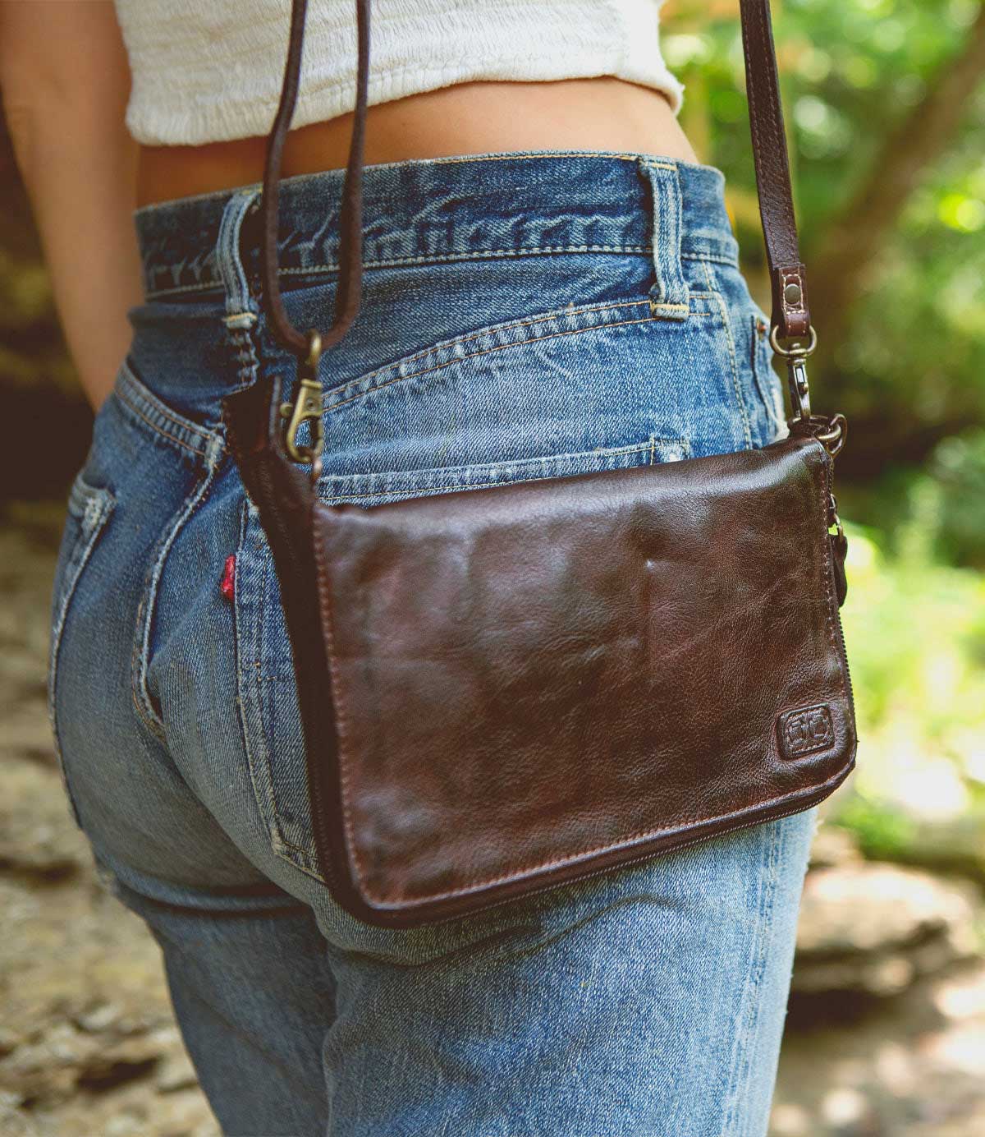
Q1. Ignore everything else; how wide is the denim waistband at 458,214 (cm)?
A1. It measures about 4.2 cm.

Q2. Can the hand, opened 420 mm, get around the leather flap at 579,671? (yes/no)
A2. Yes.

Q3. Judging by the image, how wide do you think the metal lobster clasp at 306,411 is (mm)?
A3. About 15 mm, judging by the image.

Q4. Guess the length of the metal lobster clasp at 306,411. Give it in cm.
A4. Best guess, 5.5 cm.

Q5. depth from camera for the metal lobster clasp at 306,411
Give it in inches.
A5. About 24.3 in from the camera.

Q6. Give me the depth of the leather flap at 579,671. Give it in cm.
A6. 64.7 cm, roughly.

